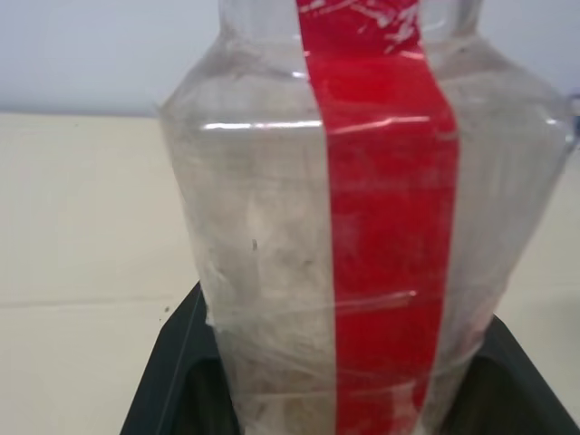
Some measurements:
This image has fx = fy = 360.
Hey, which is nearer the camera, pixel (498,330) or pixel (53,321)?
A. pixel (53,321)
B. pixel (498,330)
-> B.
What's the distance to pixel (169,369) from the camera position?
A. 0.06 metres
B. 0.04 metres
-> A.
From where this photo was taken, how far away is pixel (553,403)?
A. 0.06 metres
B. 0.13 metres
-> A.
What is the depth value of pixel (199,351)?
A. 0.06 metres
B. 0.04 metres
-> A.
How far does pixel (189,349) lie from the point of view of this shot?
A. 0.13 metres
B. 0.03 metres
C. 0.25 metres
D. 0.06 metres
-> D.
How far into the scene is pixel (100,311), counting from the camera?
A. 0.21 metres
B. 0.15 metres
-> A.
Give me the direct distance from pixel (498,330) to pixel (189,349).
A. 0.06 metres
B. 0.02 metres
C. 0.01 metres
D. 0.03 metres
-> A.
Measure pixel (53,321) to pixel (169,369), straight line.
A. 0.11 metres
B. 0.19 metres
-> B.
